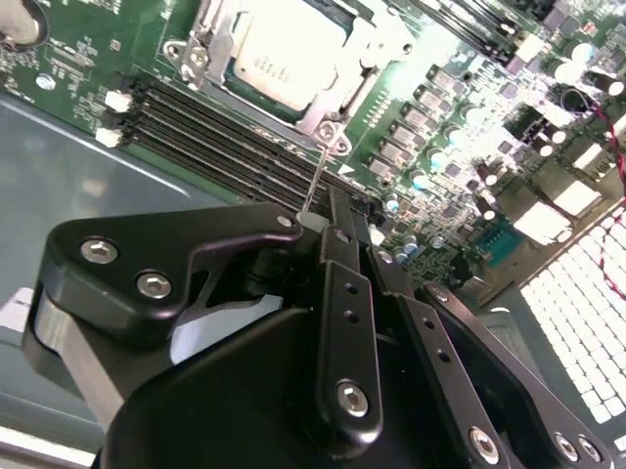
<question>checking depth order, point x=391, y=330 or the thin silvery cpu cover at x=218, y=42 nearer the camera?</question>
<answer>Between point x=391, y=330 and the thin silvery cpu cover at x=218, y=42, the one more in the foreground is point x=391, y=330.</answer>
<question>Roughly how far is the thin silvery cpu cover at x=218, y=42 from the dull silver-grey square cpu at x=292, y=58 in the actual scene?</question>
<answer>The real-world distance between the thin silvery cpu cover at x=218, y=42 and the dull silver-grey square cpu at x=292, y=58 is approximately 3.4 cm.</answer>
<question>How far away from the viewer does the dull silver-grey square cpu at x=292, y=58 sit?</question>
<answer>The depth of the dull silver-grey square cpu at x=292, y=58 is 17.5 cm.</answer>
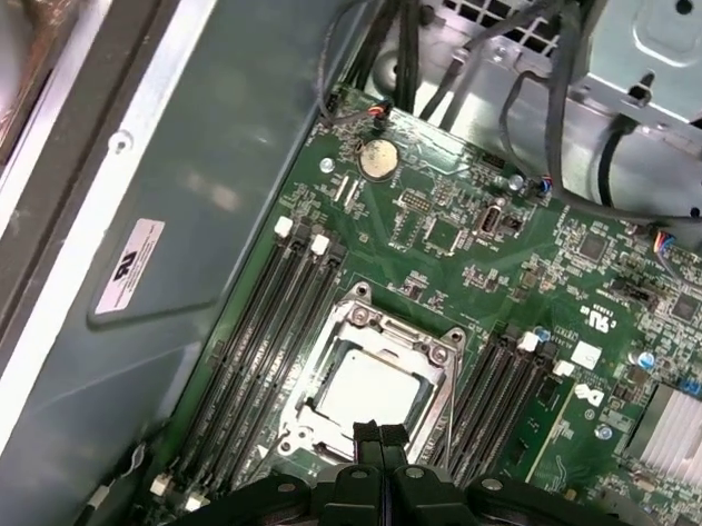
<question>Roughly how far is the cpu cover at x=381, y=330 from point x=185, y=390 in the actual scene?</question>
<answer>The real-world distance between the cpu cover at x=381, y=330 and point x=185, y=390 is approximately 11.2 cm.</answer>
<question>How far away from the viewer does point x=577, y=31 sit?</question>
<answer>The depth of point x=577, y=31 is 16.2 cm.</answer>
